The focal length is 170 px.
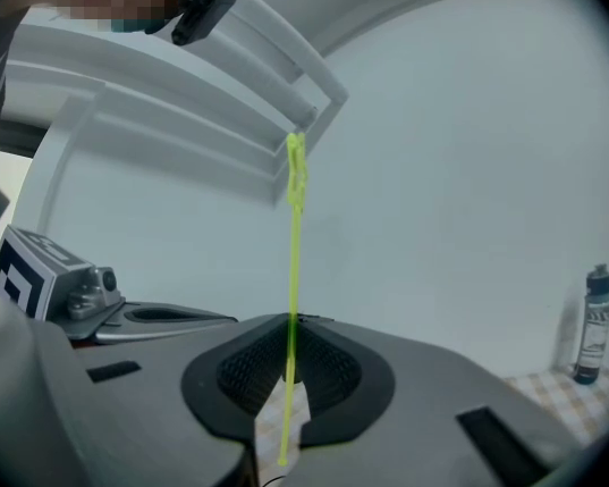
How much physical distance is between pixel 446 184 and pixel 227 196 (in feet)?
2.697

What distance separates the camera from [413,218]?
47.1 cm

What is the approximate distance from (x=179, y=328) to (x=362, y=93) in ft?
3.125

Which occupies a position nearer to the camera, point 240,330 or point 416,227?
point 240,330

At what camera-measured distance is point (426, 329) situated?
411 mm

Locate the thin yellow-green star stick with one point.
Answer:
(293, 260)

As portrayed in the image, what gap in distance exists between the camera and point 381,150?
21.43 inches

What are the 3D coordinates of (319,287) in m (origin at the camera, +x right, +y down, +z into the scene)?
(0.059, 0.175, 0.669)

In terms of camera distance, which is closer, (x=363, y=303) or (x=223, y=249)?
(x=363, y=303)

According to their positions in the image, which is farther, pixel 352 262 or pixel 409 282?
pixel 352 262

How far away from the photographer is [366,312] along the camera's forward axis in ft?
1.758

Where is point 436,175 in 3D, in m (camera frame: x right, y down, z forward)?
(0.399, -0.196, 0.428)

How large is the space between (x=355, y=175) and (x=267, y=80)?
566 mm

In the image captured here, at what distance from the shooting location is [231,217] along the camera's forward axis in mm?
714

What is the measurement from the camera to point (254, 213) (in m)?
0.809

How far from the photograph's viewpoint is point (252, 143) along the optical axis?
0.852m

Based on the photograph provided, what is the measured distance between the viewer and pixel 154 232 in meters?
0.472

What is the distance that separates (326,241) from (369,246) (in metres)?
0.175
